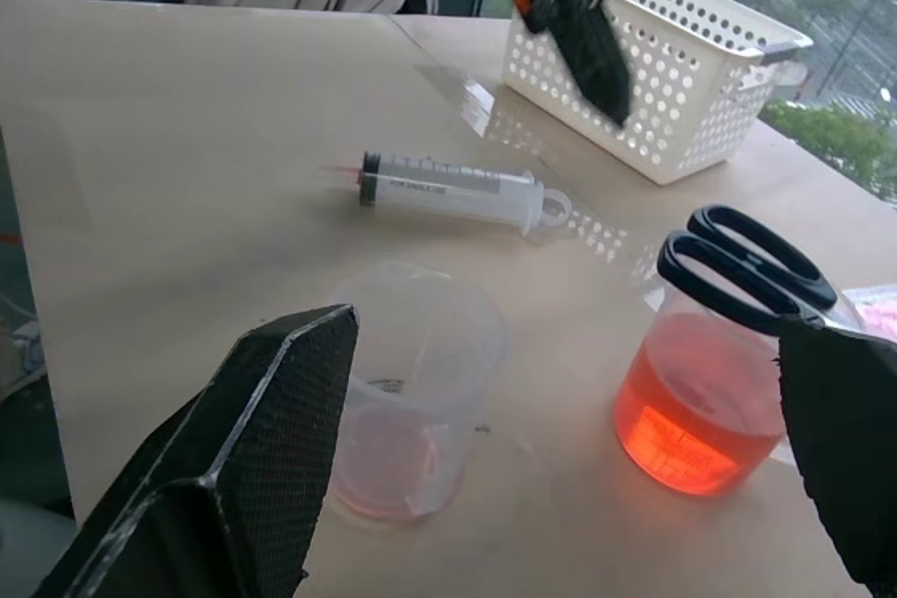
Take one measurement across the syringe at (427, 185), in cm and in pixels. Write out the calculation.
True span ≈ 16.8 cm
Endpoints: (346, 170), (569, 211)
Span in pixels = √((569 − 346)² + (211 − 170)²) = 227 px
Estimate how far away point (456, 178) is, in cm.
41.1
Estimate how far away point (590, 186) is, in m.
0.527
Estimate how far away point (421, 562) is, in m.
0.255
